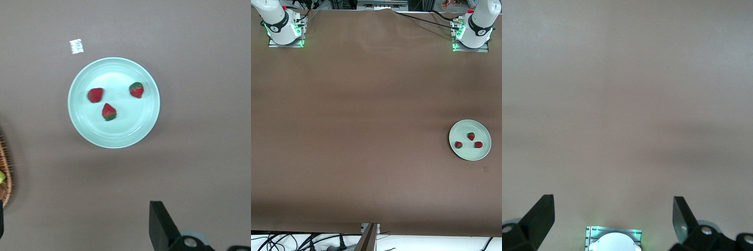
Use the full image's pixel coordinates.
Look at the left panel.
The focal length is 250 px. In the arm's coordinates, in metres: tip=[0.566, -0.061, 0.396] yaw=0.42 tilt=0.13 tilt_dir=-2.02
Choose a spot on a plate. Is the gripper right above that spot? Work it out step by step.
Plate: at (109, 134)
Spot straight below the gripper: (104, 112)
Error right in the picture ≈ 0.010 m
Error up in the picture ≈ -0.055 m
Picture right, in the arm's axes = (cos(yaw), sin(yaw)) = (cos(0.42), sin(0.42)) = (0.913, 0.408)
Picture up, in the arm's axes = (-sin(yaw), cos(yaw)) = (-0.408, 0.913)
Move = error right * picture right + error up * picture up = 0.010 * (0.913, 0.408) + (-0.055) * (-0.408, 0.913) = (0.032, -0.046) m
New position = tip + move = (0.566, -0.061) + (0.032, -0.046) = (0.598, -0.107) m
Distance to move = sqrt(0.032^2 + (-0.046)^2) = 0.056 m
Lined up (within 0.02 m)? 0.056 >= 0.02, so no
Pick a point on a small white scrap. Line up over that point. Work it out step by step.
Small white scrap: at (75, 47)
Spot straight below the gripper: (104, 112)
Error right in the picture ≈ -0.065 m
Error up in the picture ≈ 0.140 m
Picture right, in the arm's axes = (cos(yaw), sin(yaw)) = (cos(0.42), sin(0.42)) = (0.913, 0.408)
Picture up, in the arm's axes = (-sin(yaw), cos(yaw)) = (-0.408, 0.913)
Move = error right * picture right + error up * picture up = -0.065 * (0.913, 0.408) + 0.140 * (-0.408, 0.913) = (-0.116, 0.101) m
New position = tip + move = (0.566, -0.061) + (-0.116, 0.101) = (0.450, 0.040) m
Distance to move = sqrt((-0.116)^2 + 0.101^2) = 0.154 m
Already lined up (within 0.02 m)? 0.154 >= 0.02, so no
